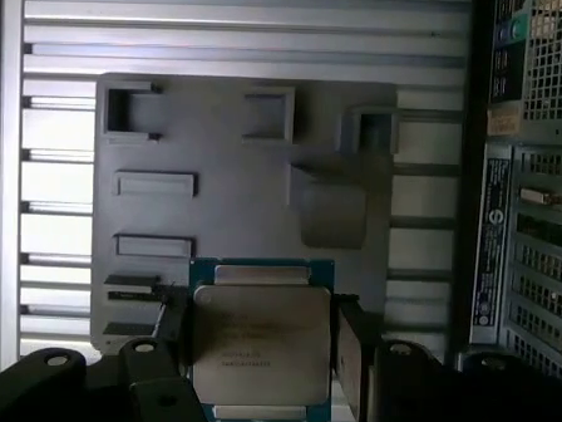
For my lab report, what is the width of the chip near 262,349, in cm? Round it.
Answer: about 4 cm
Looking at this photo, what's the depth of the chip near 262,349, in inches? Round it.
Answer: about 6 in
